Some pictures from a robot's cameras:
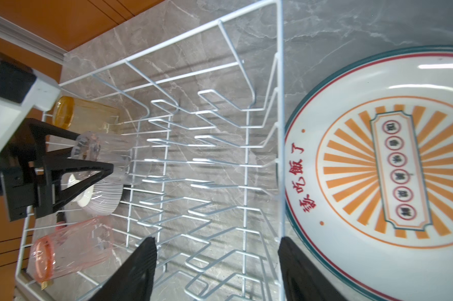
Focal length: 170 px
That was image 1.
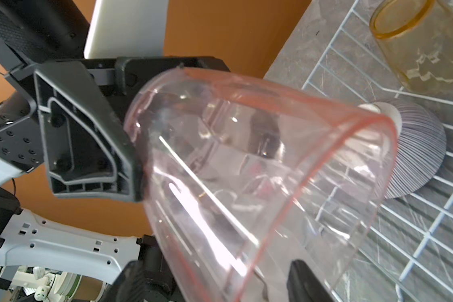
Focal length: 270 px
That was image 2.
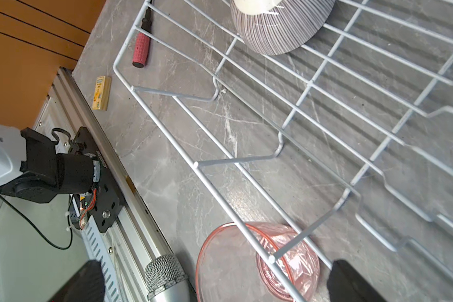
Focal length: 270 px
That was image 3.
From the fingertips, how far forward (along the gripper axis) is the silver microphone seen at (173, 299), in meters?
About 0.122 m
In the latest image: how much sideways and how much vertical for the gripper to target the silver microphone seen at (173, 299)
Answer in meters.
Left 0.049 m; down 0.213 m
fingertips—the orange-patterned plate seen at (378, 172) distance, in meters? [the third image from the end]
About 0.165 m
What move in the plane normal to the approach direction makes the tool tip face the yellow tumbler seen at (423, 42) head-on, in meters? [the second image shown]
Right 0.212 m; up 0.027 m
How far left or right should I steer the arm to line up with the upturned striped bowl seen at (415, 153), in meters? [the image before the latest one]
Right 0.195 m
